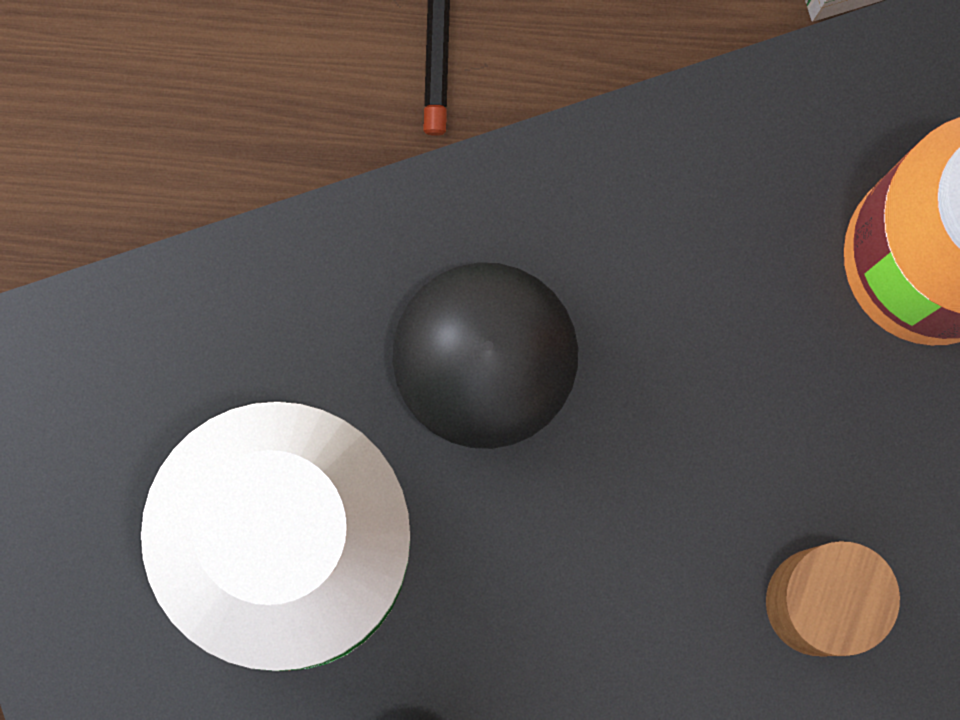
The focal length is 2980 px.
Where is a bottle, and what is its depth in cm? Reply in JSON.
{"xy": [276, 537], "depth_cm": 58.1}
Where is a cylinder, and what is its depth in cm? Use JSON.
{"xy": [833, 600], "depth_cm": 66.7}
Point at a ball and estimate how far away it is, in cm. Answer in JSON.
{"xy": [485, 355], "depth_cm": 66.4}
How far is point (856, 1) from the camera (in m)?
1.065
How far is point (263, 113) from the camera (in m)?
1.069
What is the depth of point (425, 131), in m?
1.065
